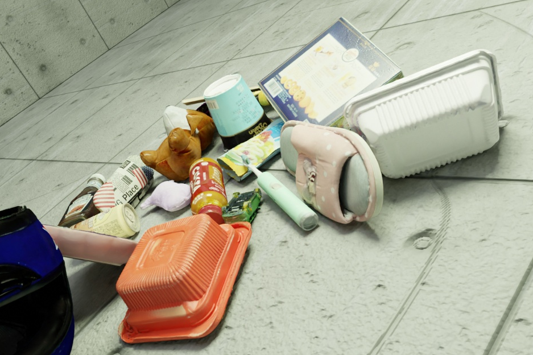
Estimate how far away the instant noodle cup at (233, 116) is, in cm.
97.9
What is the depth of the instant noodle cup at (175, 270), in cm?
67.5
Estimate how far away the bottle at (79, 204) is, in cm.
108.3
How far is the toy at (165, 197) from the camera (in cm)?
91.4
